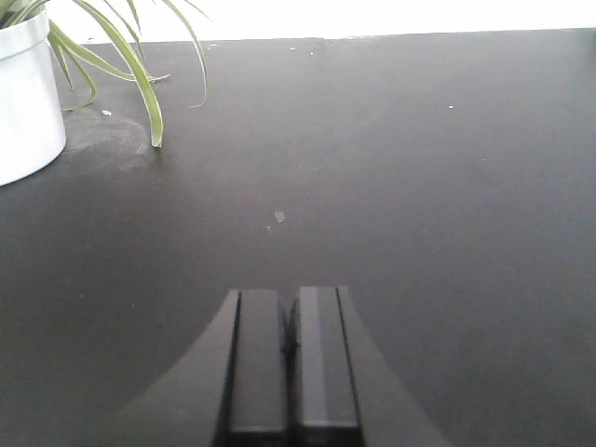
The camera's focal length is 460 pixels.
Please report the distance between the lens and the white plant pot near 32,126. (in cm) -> From where the picture was taken, the white plant pot near 32,126 is about 40.9 centimeters away.
